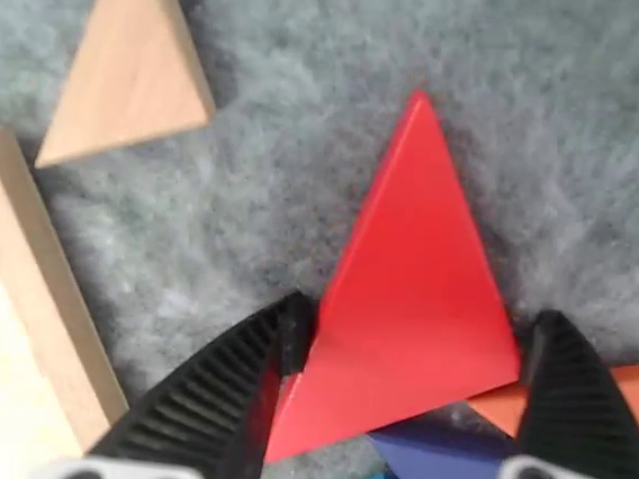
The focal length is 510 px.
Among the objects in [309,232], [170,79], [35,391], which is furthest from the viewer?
[35,391]

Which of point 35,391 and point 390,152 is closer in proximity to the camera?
point 390,152

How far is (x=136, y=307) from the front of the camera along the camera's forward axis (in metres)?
0.117

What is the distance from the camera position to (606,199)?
3.94 inches

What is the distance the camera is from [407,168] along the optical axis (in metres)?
0.093

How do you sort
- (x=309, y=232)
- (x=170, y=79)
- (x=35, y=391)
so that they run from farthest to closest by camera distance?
1. (x=35, y=391)
2. (x=309, y=232)
3. (x=170, y=79)

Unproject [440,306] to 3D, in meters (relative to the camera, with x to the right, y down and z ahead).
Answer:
(0.025, 0.014, 0.107)

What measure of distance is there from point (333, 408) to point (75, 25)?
95 millimetres

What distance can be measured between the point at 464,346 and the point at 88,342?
0.272 feet

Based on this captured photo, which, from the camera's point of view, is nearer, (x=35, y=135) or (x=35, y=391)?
(x=35, y=135)

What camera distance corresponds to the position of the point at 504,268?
10.8 cm

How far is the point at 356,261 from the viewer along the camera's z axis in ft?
0.336

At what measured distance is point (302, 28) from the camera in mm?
90

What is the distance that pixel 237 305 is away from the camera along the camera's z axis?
0.379ft

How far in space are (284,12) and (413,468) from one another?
0.105 metres

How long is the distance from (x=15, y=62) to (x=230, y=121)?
4.1cm

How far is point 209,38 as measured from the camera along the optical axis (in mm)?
92

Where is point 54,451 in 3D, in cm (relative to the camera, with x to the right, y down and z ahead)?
(-6.9, 5.5, 13.6)

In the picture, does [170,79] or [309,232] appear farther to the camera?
[309,232]

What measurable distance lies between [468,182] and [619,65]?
0.033 meters

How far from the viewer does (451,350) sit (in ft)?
0.366

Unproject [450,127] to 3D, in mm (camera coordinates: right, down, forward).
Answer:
(25, -21, 96)

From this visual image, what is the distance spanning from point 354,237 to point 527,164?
3.6 cm
